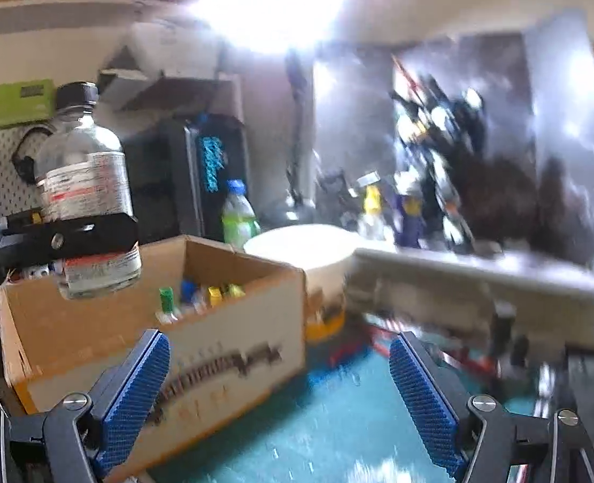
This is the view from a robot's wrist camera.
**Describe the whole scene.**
A gripper with blue-padded fingers reaches over a cluttered workbench with a teal surface. On the left are an open cardboard box and a clear bottle with a black cap, next to a black bar. Behind them are more bottles, a round white object, assorted tools and a bright light overhead.

**Give me the depth of the spot at column 129, row 435. (in centimetres) Answer in JSON.**
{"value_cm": 7.7}

**Distance from camera: which is greater, the spot at column 425, row 423 or the spot at column 474, row 249? Answer in JSON.**
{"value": "spot at column 474, row 249"}

**What depth would a depth sensor at the camera report for the cardboard box seen at column 194, row 356 (centimetres)? Answer in JSON.**
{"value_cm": 29.1}

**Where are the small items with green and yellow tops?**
They are inside the open cardboard box.

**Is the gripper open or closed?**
The gripper is open, with its two blue-padded fingers spread apart.

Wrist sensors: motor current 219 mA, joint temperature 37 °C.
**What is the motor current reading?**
219 mA

